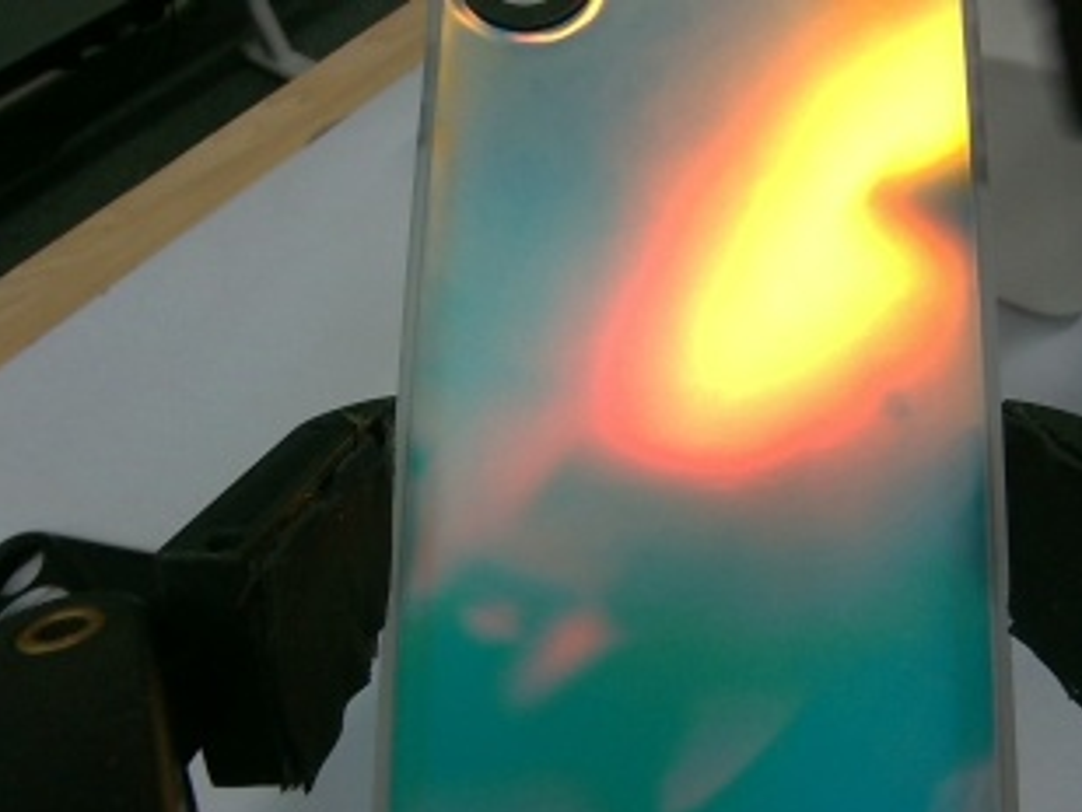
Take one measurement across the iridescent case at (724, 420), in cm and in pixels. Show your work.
Actual size: about 6.2 cm
Edge pixels: (404, 420), (989, 420)
Size in the image = 989 - 404 = 585 px
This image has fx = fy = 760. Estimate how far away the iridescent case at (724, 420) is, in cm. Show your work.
Depth = focal length * actual size / size in the image = 760 * 6.2 / 585 = 8.1 cm
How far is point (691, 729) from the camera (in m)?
0.077
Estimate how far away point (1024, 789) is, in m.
0.193
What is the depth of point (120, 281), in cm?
35.1
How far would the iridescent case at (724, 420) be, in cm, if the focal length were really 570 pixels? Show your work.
Depth = focal length * actual size / size in the image = 570 * 6.2 / 585 = 6.0 cm
